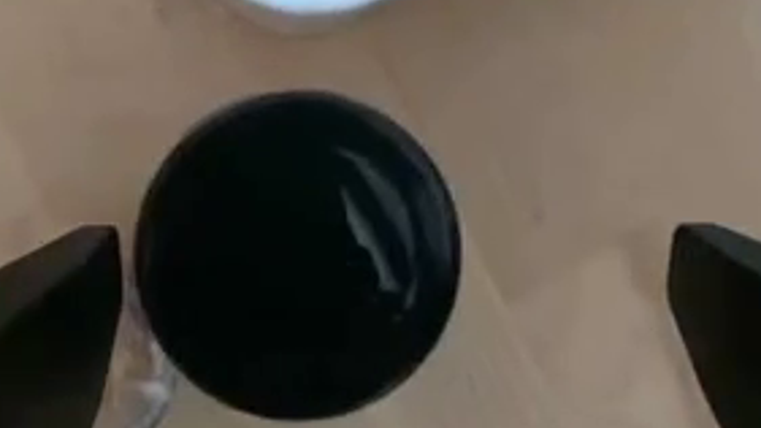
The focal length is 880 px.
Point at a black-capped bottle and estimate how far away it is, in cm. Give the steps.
Pixel: (301, 258)
Edge pixels: (134, 255), (461, 255)
Size in pixels = 461 - 134 = 327 px
Physical size ≈ 4.4 cm
Depth = focal length × physical size / size in pixels = 880 × 4.4 / 327 = 11.8 cm
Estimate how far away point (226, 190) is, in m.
0.116
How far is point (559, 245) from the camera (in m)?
0.230
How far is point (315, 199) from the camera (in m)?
0.115
